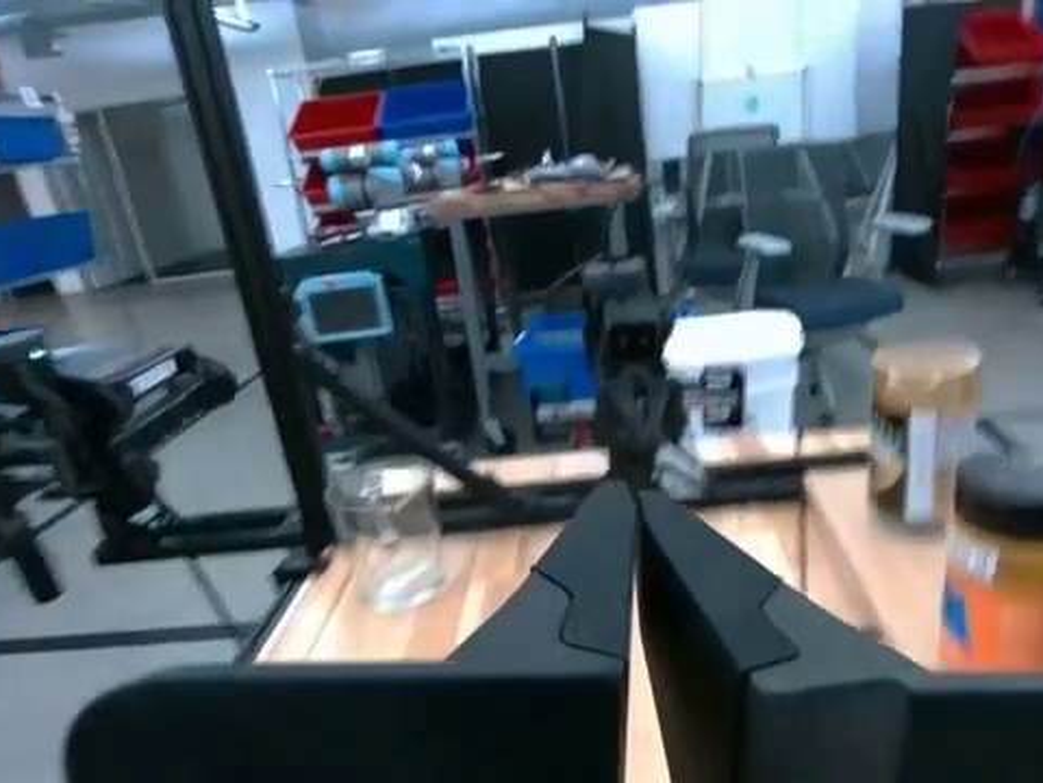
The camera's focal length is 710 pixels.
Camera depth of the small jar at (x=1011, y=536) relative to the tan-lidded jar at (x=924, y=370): closer.
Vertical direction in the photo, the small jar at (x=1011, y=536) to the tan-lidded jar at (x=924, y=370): up.
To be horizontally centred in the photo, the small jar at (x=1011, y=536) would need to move left.
